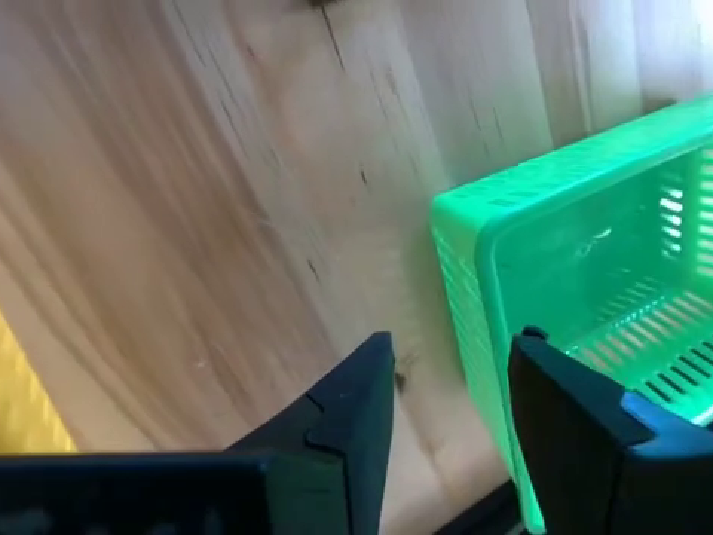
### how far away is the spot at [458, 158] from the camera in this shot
Roughly 16.2 centimetres.

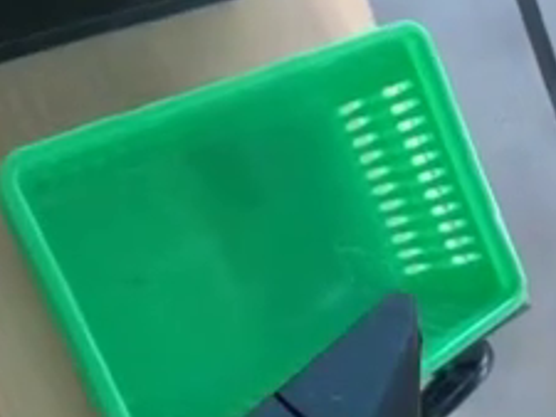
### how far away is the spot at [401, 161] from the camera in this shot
Roughly 31.0 centimetres.

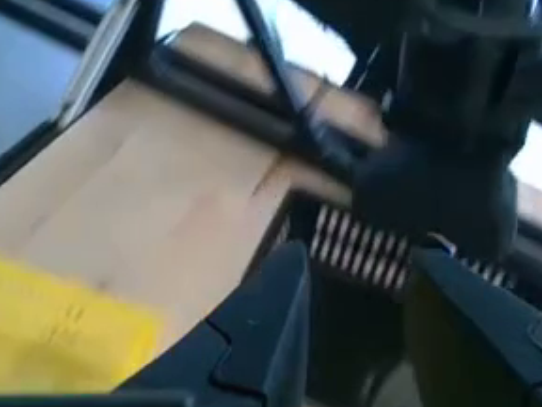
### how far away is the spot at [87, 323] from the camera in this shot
Roughly 42.2 centimetres.

